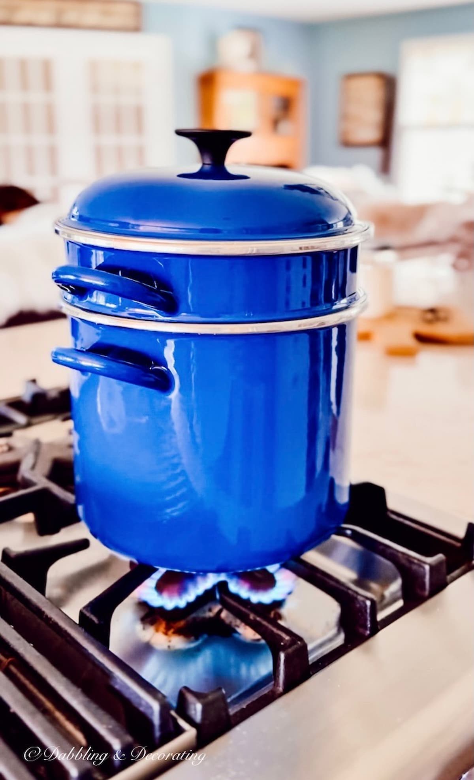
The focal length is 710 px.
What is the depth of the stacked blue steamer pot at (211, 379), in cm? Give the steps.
Opposite edges: (211, 129), (211, 574)
Actual span ≈ 26.6 cm
Span in the image = 574 - 129 = 445 px
Distance from the camera = focal length · actual span / span in the image = 710 · 26.6 / 445 = 42.4 cm
